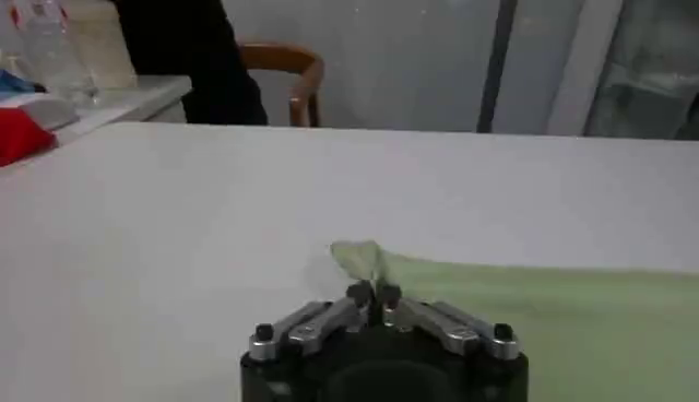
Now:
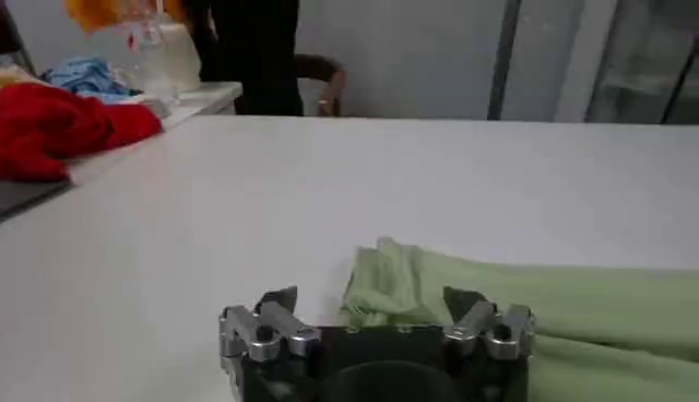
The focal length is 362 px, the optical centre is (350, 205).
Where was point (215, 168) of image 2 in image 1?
[104, 216]
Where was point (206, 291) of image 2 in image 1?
out of view
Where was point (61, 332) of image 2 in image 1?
out of view
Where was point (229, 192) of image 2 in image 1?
[109, 267]
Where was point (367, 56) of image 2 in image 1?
[347, 47]
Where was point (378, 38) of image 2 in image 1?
[359, 27]
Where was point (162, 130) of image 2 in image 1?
[55, 144]
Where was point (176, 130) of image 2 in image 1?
[78, 143]
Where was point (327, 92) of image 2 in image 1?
[300, 88]
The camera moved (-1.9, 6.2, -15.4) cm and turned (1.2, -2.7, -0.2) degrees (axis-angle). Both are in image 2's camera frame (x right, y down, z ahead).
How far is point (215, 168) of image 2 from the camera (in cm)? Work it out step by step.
In image 1: (104, 216)
Lens distortion: small
Corrected for the turn = (104, 216) rotated by (-1.2, 2.7, 0.2) degrees = (128, 222)
Disparity in x = 128 - 215 = -87 px
Pixels from centre = 128 - 350 = -222 px
Depth = (focal length × move right - pixels from centre × move ahead) / disparity = (362 × (-1.9) - (-222) × (-15.4)) / (-87) = (-687.8 - 3418.8) / (-87) = -4106.6 / (-87) = 47.2 cm
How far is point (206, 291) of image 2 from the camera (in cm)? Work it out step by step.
In image 1: out of view, so can't triangulate
Depth ≈ 27.3 cm
